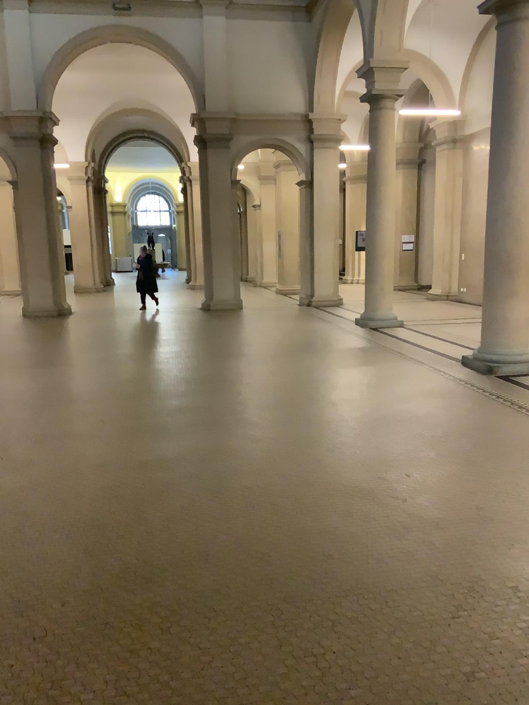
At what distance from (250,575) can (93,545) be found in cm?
90

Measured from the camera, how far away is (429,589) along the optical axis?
265 cm

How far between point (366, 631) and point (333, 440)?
2.27 metres

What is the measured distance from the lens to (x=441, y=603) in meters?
2.55

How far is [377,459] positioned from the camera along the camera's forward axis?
4.22m

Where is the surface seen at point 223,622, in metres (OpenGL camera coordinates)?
(-0.17, -1.16, -2.45)

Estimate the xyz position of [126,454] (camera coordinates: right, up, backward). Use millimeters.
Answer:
(-1028, -825, -4414)

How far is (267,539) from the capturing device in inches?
123

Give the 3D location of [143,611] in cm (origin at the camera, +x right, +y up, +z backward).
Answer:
(-52, -115, -254)

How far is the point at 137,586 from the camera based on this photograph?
272 centimetres

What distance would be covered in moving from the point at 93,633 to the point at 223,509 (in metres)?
1.20

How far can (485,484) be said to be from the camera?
149 inches

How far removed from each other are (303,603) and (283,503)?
39.0 inches

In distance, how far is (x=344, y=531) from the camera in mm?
3197

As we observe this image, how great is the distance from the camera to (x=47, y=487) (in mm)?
3861

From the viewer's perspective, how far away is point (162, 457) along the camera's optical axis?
4.36m
